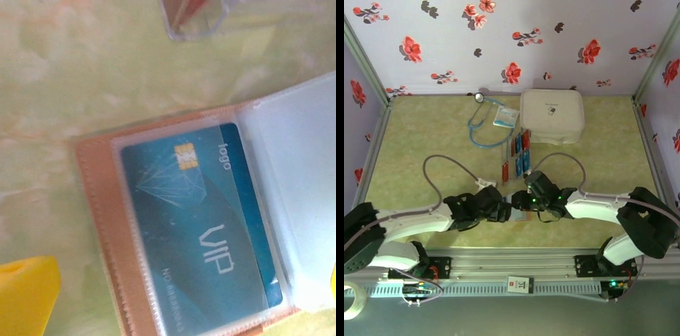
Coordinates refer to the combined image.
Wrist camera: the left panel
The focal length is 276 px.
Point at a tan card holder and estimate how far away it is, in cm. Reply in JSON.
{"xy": [99, 229], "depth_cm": 11.8}
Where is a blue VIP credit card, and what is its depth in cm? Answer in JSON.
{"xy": [207, 230], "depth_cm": 12.1}
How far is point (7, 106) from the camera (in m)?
0.120
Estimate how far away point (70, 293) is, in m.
0.117
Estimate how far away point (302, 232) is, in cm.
13.1
